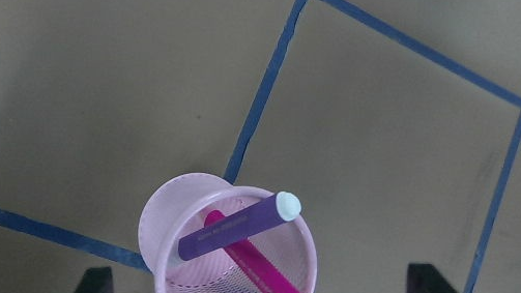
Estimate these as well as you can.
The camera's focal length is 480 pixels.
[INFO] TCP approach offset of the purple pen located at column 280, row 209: 84 millimetres
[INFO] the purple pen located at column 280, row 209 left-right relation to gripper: right
